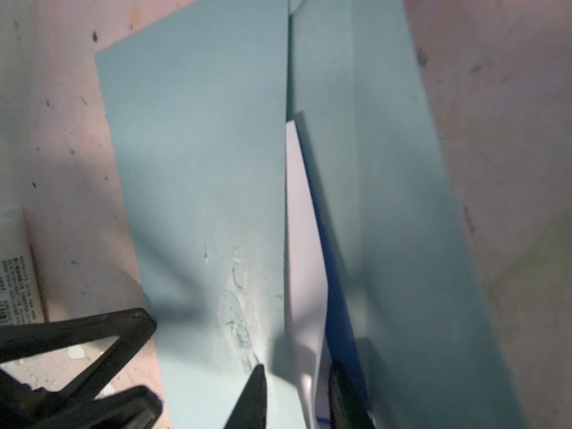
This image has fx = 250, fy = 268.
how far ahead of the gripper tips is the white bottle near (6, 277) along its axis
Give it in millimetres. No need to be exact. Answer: About 63 mm
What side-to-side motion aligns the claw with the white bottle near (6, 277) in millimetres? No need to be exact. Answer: Left by 170 mm
